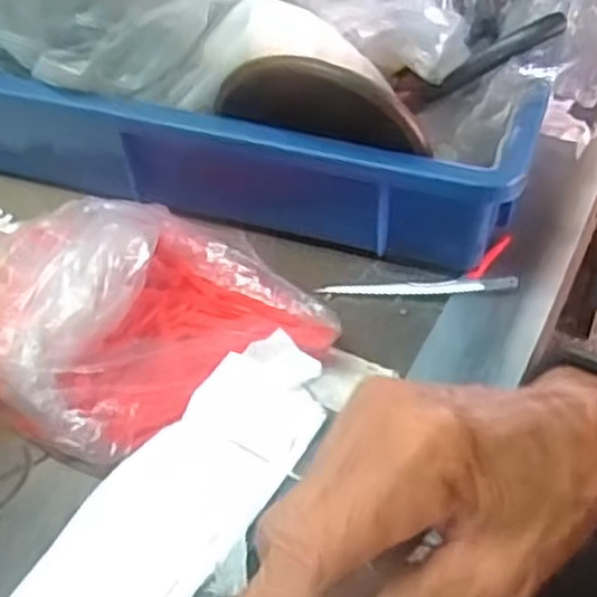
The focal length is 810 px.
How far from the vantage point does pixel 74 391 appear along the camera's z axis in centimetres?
35.5

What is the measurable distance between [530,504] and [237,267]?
240 mm

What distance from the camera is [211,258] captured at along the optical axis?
1.373 feet

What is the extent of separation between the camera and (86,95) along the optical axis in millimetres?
441

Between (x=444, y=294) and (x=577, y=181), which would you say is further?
(x=577, y=181)

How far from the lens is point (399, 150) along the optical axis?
397mm

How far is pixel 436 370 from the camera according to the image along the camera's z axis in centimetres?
39.7

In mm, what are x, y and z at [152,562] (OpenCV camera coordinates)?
(-49, 92, 296)

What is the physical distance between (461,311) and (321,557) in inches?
9.75

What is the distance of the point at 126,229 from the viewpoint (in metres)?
0.40

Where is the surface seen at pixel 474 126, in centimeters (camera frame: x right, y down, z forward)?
(9.1, -8.8, 40.9)

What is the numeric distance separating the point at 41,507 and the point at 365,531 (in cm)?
21.2

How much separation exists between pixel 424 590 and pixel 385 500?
0.03m

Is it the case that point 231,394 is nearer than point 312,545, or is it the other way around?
point 312,545

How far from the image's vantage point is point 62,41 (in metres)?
0.45

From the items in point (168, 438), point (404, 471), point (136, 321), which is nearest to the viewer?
point (404, 471)

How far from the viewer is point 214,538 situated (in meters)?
0.30

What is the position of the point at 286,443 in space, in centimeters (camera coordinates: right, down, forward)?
(-0.3, 5.7, 32.4)

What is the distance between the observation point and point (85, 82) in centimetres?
43.7

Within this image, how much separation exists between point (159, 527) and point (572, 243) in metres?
0.28

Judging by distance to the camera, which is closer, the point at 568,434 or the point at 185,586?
the point at 568,434

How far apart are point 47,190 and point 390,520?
377 mm

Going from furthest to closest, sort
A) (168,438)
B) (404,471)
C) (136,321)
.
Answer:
(136,321) → (168,438) → (404,471)
